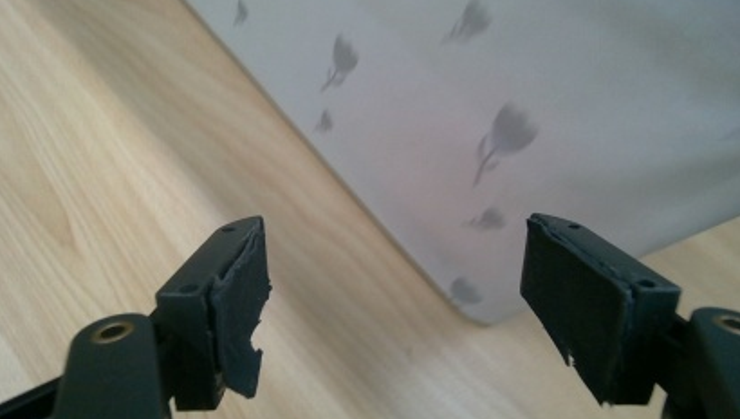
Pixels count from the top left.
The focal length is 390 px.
- the point at (33, 298) depth value: 17.8 cm
- viewer distance to the point at (239, 316): 7.7 cm
- distance the point at (253, 401) to the point at (239, 316): 13.1 cm
- distance from camera to the point at (728, 255): 33.9 cm
- the point at (596, 219) depth estimate: 15.0 cm
- Euclidean distance the point at (33, 298) to the point at (596, 219): 24.7 cm
- estimated depth of the point at (73, 80): 24.2 cm
